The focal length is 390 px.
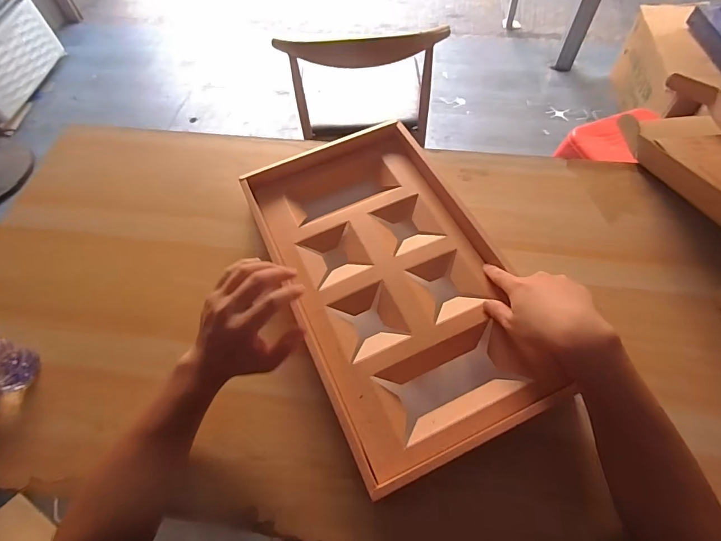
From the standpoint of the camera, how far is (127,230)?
731mm

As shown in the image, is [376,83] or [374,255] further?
[376,83]

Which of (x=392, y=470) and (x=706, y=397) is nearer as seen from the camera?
(x=392, y=470)

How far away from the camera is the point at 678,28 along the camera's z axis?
5.018 feet

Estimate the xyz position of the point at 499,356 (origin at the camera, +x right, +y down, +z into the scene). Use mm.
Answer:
(173, 106, 486)

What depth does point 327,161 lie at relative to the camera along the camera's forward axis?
25.61 inches

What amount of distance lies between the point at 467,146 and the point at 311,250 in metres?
1.377

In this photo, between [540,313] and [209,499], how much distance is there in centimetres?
41.1

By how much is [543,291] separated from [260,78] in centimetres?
208.5

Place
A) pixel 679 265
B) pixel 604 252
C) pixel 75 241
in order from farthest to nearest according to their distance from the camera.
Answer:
1. pixel 75 241
2. pixel 604 252
3. pixel 679 265

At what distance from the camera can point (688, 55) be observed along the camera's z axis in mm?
1482

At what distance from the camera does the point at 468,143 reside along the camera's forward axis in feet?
5.696

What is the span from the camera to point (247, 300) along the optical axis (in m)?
0.410

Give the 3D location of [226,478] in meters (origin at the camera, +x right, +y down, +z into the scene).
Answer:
(-0.153, 0.238, 0.448)

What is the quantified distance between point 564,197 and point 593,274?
13.2 centimetres

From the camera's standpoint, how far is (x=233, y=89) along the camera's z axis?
80.23 inches

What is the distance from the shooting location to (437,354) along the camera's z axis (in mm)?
490

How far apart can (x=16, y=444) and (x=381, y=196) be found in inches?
22.91

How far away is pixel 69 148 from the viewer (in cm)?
65.5

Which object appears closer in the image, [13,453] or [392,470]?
[392,470]

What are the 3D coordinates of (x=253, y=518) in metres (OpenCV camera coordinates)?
(-0.119, 0.275, 0.436)

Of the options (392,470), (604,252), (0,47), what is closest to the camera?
(392,470)

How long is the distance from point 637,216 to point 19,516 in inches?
62.10
